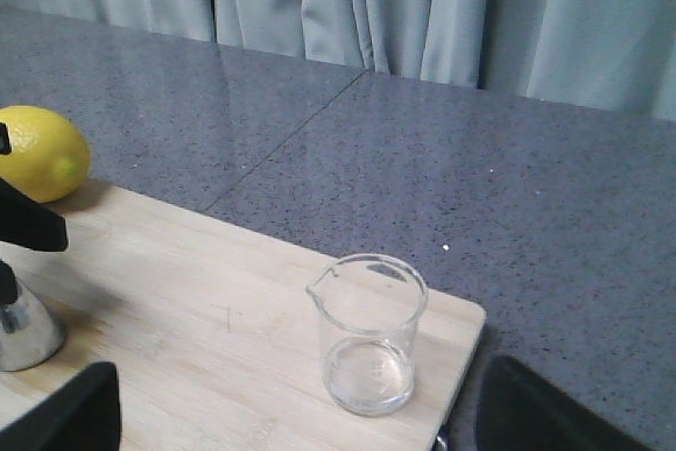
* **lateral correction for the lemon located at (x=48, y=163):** Left.
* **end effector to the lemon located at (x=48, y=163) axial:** 272 millimeters.
